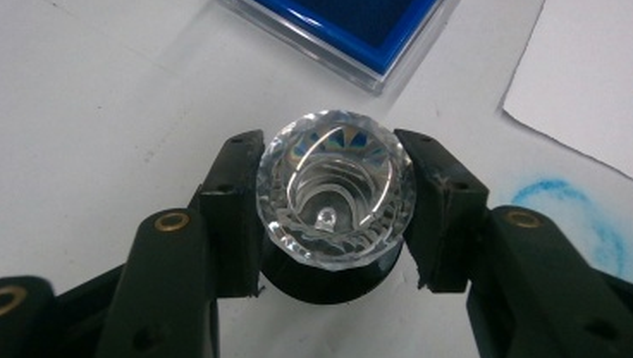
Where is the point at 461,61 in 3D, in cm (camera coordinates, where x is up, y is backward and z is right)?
(5.2, -16.7, 6.4)

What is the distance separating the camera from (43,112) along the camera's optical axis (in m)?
0.154

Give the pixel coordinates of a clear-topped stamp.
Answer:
(334, 193)

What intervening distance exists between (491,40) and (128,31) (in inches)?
6.43

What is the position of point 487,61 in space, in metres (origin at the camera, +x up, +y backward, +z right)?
(0.052, -0.167, 0.076)

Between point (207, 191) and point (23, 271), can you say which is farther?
point (23, 271)

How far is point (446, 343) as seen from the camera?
0.135m

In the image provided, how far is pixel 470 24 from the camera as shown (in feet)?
0.564

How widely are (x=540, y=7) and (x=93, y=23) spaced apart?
0.674 feet

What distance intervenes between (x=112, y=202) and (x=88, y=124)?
0.036m

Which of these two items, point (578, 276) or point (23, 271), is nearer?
point (578, 276)

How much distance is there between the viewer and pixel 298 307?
13.6 cm

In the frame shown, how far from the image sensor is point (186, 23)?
168 millimetres

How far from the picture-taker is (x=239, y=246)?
8.1cm

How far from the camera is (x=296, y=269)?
106mm

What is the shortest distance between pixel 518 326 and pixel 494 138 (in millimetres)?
111

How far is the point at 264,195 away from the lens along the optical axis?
0.296 ft

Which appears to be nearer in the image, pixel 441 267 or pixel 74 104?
pixel 441 267
